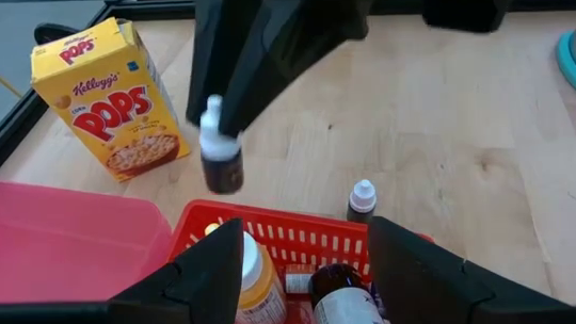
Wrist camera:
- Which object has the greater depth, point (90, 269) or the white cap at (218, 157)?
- Point (90, 269), I'd say.
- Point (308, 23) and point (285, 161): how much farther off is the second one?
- Something like 16.4 centimeters.
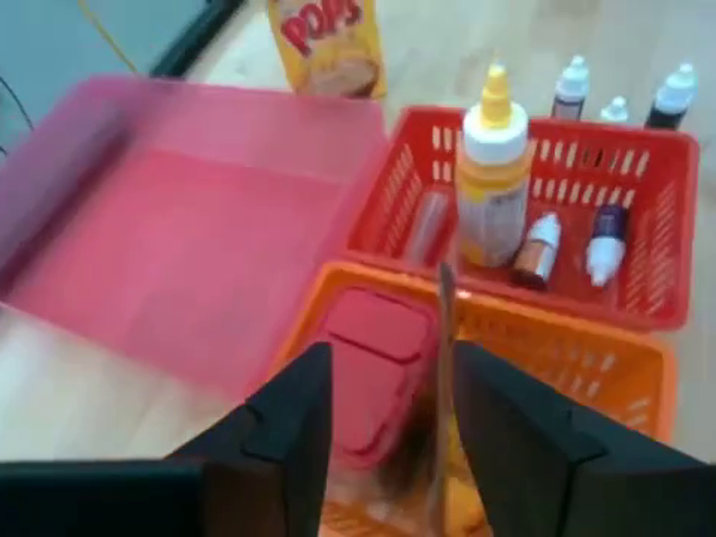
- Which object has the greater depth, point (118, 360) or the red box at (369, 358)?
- Point (118, 360), I'd say.
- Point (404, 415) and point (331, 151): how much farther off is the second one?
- Something like 15.7 centimeters.
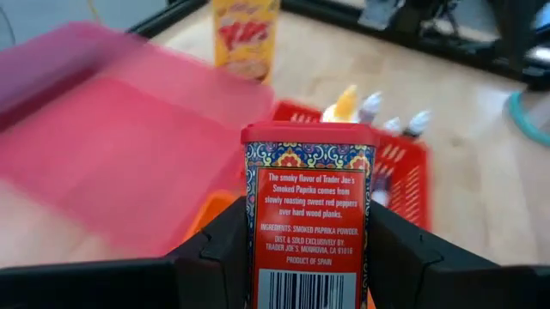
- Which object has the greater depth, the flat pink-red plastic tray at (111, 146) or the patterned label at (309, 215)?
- The flat pink-red plastic tray, I'd say.
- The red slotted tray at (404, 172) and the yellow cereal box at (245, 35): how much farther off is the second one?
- Something like 4.7 centimeters.
